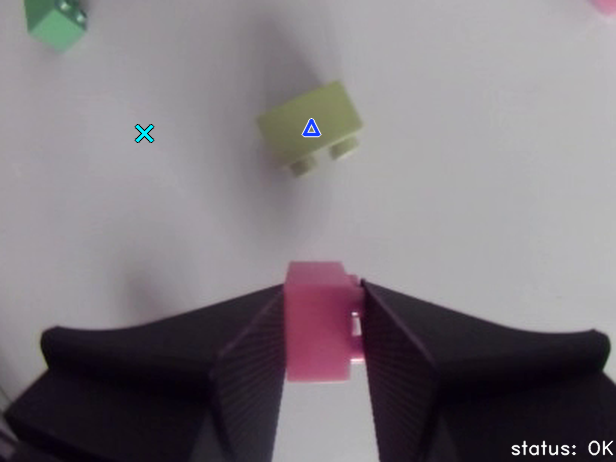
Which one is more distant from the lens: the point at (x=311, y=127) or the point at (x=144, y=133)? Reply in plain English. It would be the point at (x=144, y=133).
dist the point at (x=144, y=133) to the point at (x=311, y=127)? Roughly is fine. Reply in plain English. Around 8 centimeters, point to point.
